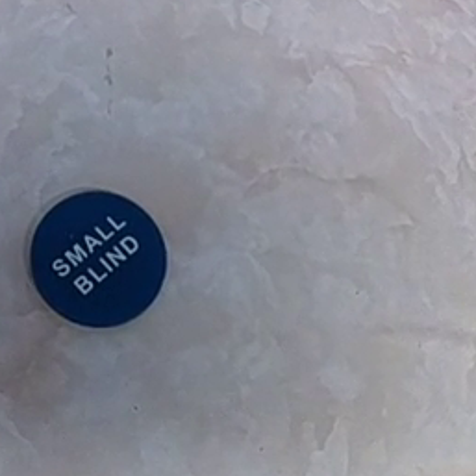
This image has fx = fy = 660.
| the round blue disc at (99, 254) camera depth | 23 centimetres. |
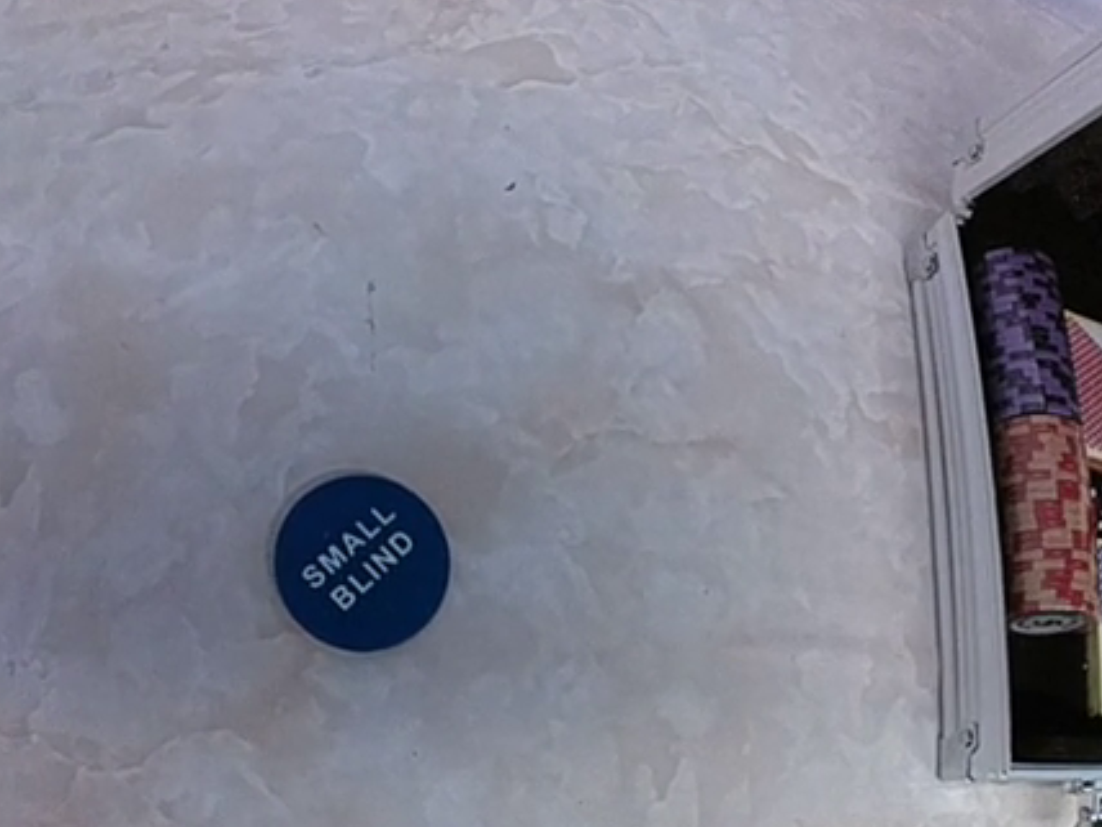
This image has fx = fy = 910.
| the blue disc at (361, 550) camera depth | 24 centimetres. |
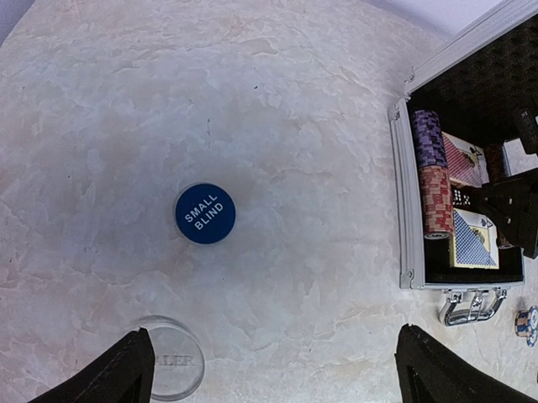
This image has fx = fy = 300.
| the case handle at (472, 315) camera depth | 26 centimetres. |
